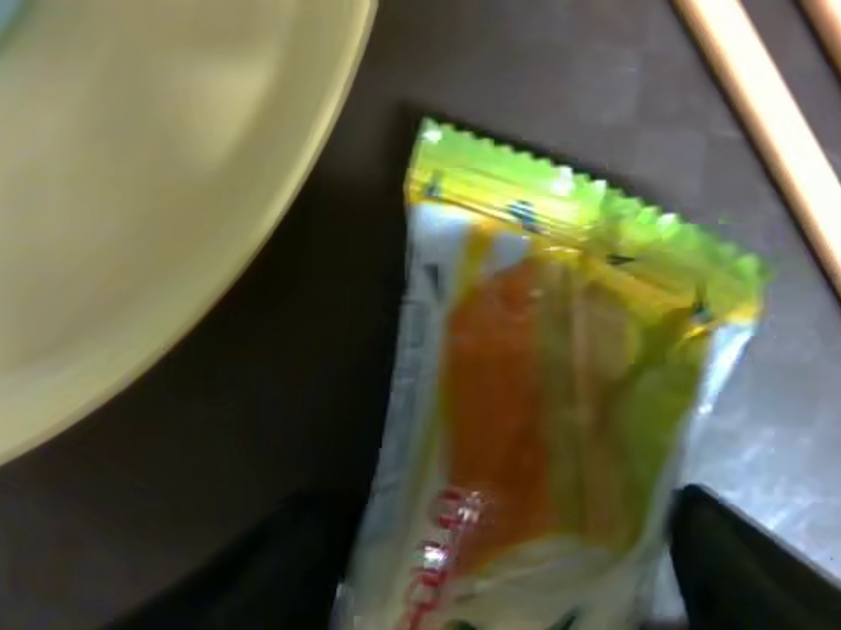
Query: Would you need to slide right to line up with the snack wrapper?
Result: yes
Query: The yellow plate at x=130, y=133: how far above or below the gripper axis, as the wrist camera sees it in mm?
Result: up: 59
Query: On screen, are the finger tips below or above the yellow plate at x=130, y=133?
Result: below
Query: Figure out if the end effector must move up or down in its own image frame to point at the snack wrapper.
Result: up
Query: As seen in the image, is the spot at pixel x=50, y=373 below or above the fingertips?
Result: above
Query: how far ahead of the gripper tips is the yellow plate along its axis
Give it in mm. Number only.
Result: 21
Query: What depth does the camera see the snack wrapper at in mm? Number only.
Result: 79
